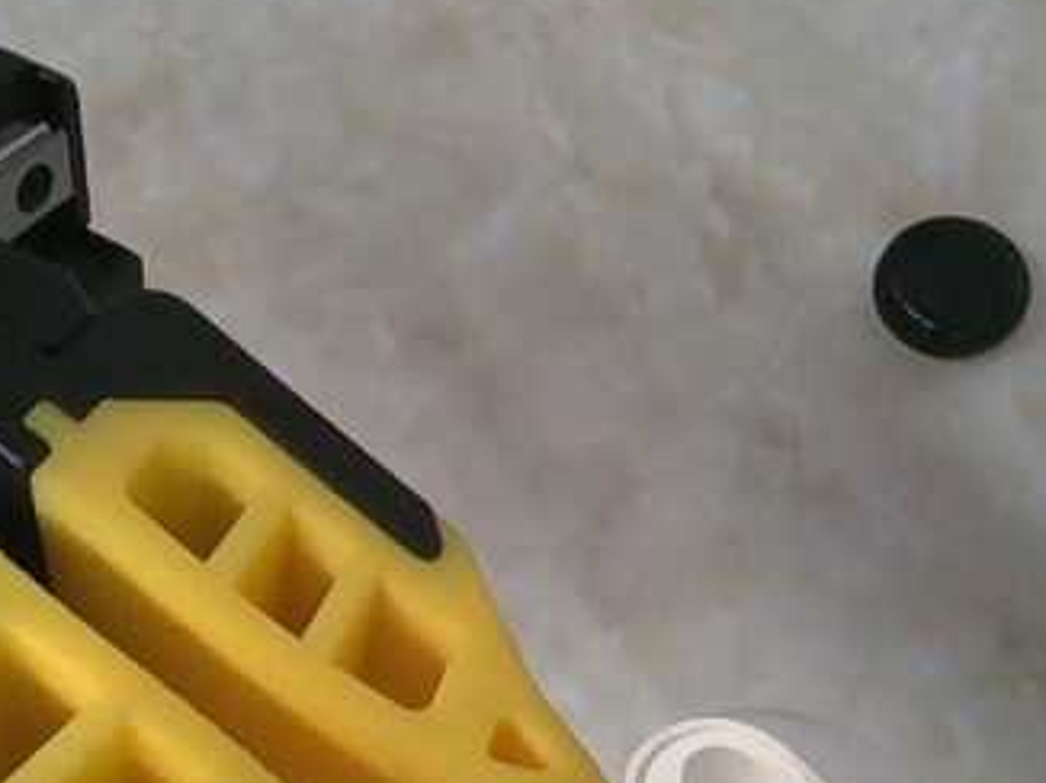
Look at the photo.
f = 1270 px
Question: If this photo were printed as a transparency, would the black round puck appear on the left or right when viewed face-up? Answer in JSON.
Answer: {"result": "right"}

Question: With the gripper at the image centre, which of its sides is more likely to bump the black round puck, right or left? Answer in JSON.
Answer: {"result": "right"}

